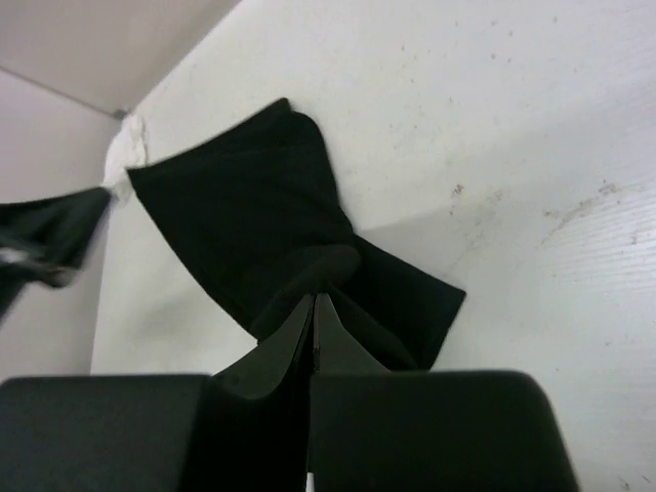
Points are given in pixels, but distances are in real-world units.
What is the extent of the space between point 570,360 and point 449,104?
0.21 metres

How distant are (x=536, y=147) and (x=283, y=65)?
342 millimetres

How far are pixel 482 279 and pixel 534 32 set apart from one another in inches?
7.37

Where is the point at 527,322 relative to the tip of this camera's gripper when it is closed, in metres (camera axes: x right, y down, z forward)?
(0.133, 0.028, 0.111)

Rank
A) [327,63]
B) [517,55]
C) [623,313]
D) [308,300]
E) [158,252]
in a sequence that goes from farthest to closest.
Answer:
[158,252] → [327,63] → [517,55] → [623,313] → [308,300]

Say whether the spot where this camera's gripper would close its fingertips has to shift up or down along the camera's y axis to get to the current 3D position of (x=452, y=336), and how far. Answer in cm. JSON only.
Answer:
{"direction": "down", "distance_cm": 4.4}

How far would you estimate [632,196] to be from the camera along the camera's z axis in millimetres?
235

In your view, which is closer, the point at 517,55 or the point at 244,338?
the point at 517,55

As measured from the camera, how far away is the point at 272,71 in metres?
0.52

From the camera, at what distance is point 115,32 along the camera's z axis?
27.45 inches

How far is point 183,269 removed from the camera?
1.859 feet

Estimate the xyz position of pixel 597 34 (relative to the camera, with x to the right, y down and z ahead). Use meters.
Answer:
(0.178, -0.144, 0.266)

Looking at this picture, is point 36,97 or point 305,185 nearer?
point 305,185

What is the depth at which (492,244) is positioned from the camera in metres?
0.29

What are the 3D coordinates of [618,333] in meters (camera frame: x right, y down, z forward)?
(0.165, 0.048, 0.227)

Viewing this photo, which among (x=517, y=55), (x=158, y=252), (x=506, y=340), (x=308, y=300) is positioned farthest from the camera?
(x=158, y=252)

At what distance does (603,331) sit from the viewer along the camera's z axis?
0.23m

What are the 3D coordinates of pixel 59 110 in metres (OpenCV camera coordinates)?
(-0.576, -0.298, 0.850)

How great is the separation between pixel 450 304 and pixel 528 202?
0.292ft

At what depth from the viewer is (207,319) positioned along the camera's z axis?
0.50m

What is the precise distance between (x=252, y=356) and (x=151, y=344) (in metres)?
0.57

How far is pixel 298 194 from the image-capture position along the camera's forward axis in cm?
39.2

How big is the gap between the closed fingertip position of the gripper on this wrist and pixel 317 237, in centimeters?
21.9

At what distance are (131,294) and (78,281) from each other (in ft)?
0.71

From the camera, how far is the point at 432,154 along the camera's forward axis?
334mm

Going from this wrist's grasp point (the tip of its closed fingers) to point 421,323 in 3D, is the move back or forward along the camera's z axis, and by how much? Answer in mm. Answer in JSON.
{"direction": "forward", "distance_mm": 155}

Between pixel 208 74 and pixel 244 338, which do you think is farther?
pixel 208 74
